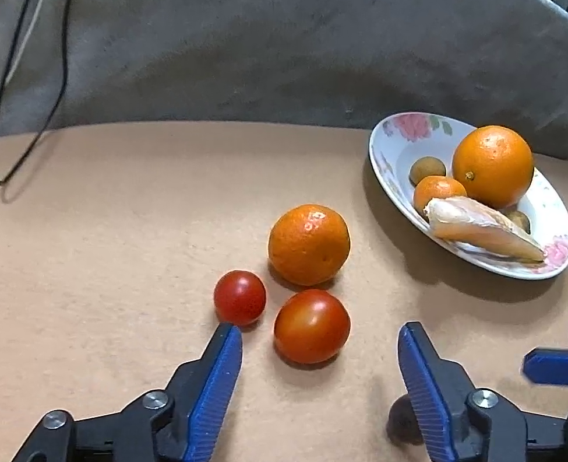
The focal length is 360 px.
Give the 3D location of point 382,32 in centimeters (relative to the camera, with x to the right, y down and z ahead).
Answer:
(7.3, -15.6, 24.2)

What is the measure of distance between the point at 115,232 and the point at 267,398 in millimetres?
120

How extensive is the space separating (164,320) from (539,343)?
21.8cm

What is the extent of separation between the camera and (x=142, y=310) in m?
0.158

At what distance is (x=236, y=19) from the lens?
21.9cm

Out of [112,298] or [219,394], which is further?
[112,298]

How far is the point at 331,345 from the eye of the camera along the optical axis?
144 mm

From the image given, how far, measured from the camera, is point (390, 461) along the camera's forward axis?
12.5 centimetres

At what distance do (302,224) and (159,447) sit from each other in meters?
0.120

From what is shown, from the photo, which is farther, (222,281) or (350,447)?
(222,281)

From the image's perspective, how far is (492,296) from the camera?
20.0 centimetres

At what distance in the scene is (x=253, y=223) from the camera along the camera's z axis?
0.209 metres

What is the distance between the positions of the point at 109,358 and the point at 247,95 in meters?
0.214

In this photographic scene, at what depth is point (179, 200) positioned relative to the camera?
210 mm

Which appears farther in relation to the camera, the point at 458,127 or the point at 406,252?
the point at 458,127

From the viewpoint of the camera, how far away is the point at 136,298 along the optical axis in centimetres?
16.1

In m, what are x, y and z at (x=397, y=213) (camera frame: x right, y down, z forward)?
(0.078, -0.013, 0.239)

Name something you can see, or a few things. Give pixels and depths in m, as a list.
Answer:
- mandarin [307, 244]: 0.165 m
- tan table [35, 293]: 0.149 m
- larger tomato [313, 326]: 0.143 m
- smaller tomato [240, 297]: 0.153 m
